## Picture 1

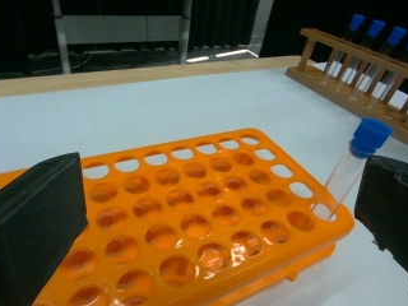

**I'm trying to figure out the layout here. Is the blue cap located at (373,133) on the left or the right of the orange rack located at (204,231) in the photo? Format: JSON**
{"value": "right"}

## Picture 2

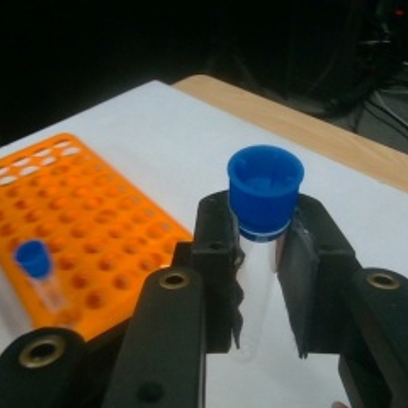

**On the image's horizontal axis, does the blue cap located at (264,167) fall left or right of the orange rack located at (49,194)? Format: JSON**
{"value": "right"}

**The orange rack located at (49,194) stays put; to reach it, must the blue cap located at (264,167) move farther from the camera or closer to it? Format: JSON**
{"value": "farther"}

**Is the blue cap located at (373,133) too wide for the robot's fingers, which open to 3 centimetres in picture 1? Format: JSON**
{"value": false}

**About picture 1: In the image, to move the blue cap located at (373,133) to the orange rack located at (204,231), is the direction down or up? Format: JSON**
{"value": "down"}

